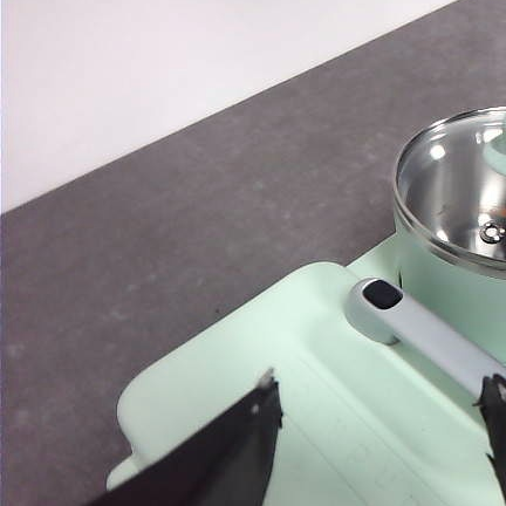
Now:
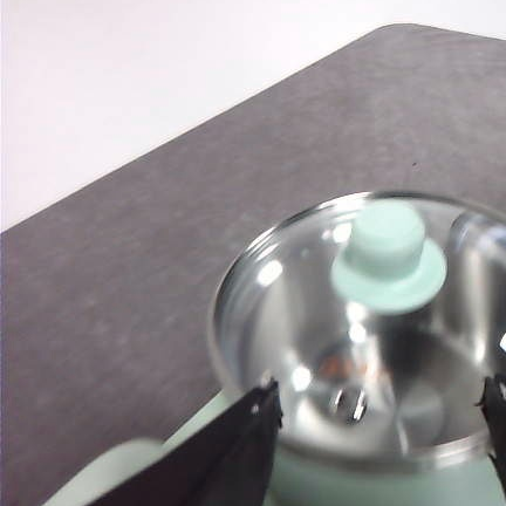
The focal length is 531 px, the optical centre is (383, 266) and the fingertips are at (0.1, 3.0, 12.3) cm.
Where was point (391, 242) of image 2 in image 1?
out of view
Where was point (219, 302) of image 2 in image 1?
[400, 162]
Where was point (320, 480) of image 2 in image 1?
[459, 281]
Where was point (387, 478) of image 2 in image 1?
out of view
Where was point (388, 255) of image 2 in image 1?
out of view
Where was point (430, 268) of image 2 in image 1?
out of view
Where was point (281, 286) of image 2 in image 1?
[442, 165]
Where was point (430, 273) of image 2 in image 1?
out of view
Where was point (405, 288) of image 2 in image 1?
out of view
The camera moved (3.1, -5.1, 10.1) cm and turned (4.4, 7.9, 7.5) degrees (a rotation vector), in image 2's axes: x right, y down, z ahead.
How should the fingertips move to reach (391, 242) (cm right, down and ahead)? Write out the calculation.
Same point in image 1: out of view, so can't triangulate
Depth ≈ 20.6 cm
Right of the camera = (x − centre x) × depth / focal length = (391 − 383) × 20.6 / 531 = 0.3 cm
Down from the camera = (y − centre y) × depth / focal length = (242 − 266) × 20.6 / 531 = -0.9 cm
From the fingertips = (right, down, depth) − fingertips = (0.3, -0.9, 20.6) − (0.1, 3.0, 12.3) = (0.2, -3.9, 8.3) cm
Is that point where the fingertips would close? no
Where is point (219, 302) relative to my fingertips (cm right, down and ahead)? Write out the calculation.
Same point in image 1: (400, 162)
Lens distortion: small
Corrected for the turn = (400, 162) rotated by (-4.4, -7.9, -7.5) degrees = (316, 207)
Parallax in x = 316 − 219 = 97 px
Pixels from centre = 316 − 383 = -67 px
Depth = (focal length × move right − pixels from centre × move ahead) / parallax = (531 × 3.1 − (-67) × 10.1) / 97 = (1646.1 − (-676.7)) / 97 = 2322.8 / 97 = 23.9 cm
Right of the camera = (x − centre x) × depth / focal length = (219 − 383) × 23.9 / 531 = -7.4 cm
Down from the camera = (y − centre y) × depth / focal length = (302 − 266) × 23.9 / 531 = 1.6 cm
From the fingertips = (right, down, depth) − fingertips = (-7.4, 1.6, 23.9) − (0.1, 3.0, 12.3) = (-7.5, -1.4, 11.6) cm
Is that point where the fingertips would close? no
